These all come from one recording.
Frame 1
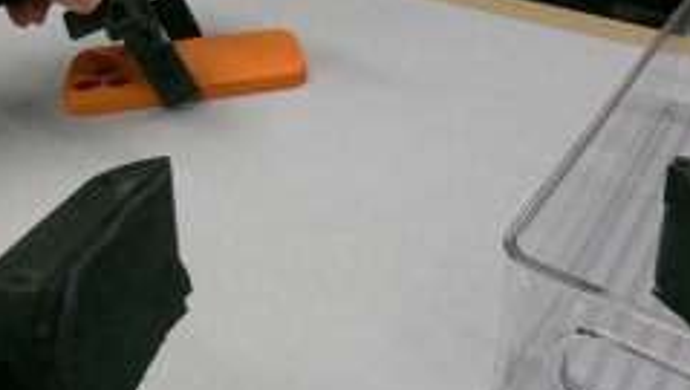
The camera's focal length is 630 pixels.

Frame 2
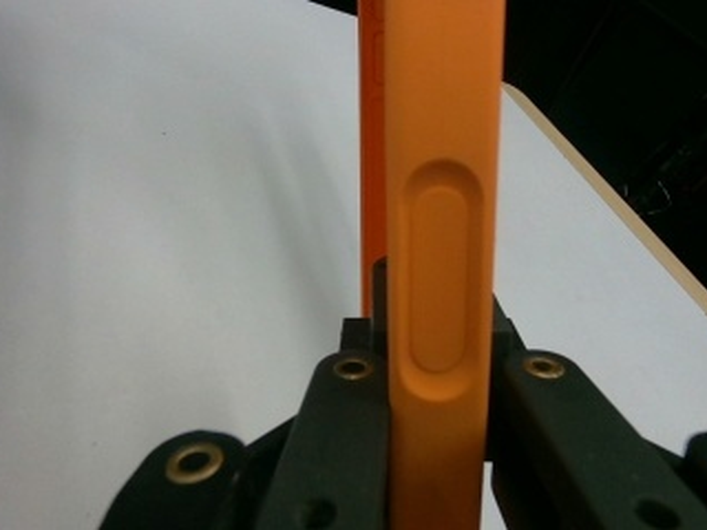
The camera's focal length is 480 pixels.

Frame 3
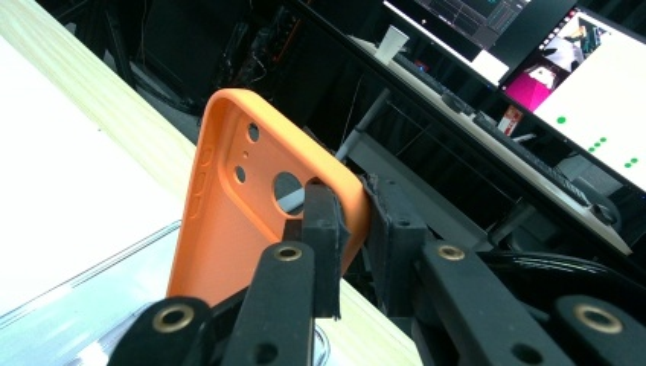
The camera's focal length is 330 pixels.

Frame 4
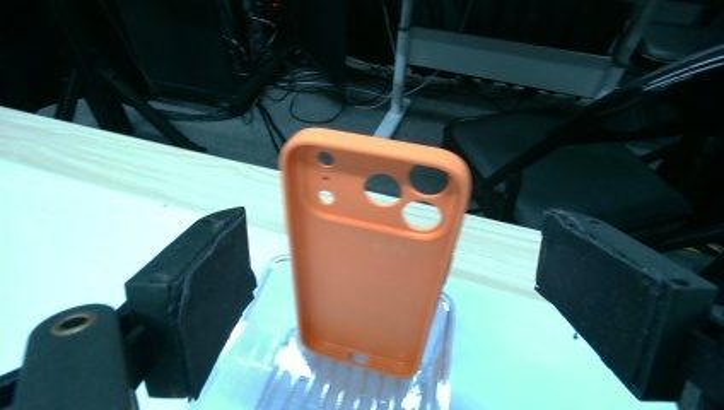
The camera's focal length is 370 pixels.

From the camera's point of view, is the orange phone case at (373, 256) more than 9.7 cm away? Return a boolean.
True
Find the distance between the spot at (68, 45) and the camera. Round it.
Relative to the camera, the spot at (68, 45) sits at a depth of 118 cm.
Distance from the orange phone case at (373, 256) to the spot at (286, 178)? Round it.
As the crow flies, the spot at (286, 178) to the orange phone case at (373, 256) is 6 cm.
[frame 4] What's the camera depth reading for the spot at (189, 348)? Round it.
From where the picture was taken, the spot at (189, 348) is about 7 cm away.
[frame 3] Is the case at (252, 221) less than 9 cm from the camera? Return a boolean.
False
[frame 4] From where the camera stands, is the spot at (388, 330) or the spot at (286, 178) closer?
Between the spot at (388, 330) and the spot at (286, 178), the one that comes first in depth is the spot at (286, 178).
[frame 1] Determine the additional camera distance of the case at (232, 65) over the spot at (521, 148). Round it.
Depth-wise, the case at (232, 65) exceeds the spot at (521, 148) by 7 cm.
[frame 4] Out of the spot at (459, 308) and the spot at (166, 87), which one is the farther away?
Comparing the spot at (166, 87) and the spot at (459, 308), the more distant object is the spot at (166, 87).
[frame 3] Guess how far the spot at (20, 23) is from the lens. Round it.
From the lens, the spot at (20, 23) is about 38 cm away.
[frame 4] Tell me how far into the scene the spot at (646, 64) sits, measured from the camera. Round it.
The spot at (646, 64) has a depth from the camera of 138 cm.
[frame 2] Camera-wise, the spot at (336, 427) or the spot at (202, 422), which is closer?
Comparing how far the spot at (336, 427) and the spot at (202, 422) are from the camera, the nearer is the spot at (336, 427).
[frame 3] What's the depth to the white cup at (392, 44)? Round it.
Along the camera's viewing axis, the white cup at (392, 44) is 106 cm out.
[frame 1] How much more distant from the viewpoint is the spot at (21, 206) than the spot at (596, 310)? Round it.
The range offset of the spot at (21, 206) beyond the spot at (596, 310) is 15 cm.
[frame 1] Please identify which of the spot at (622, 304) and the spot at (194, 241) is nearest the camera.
The nearer to the camera, of the spot at (622, 304) and the spot at (194, 241), is the spot at (622, 304).
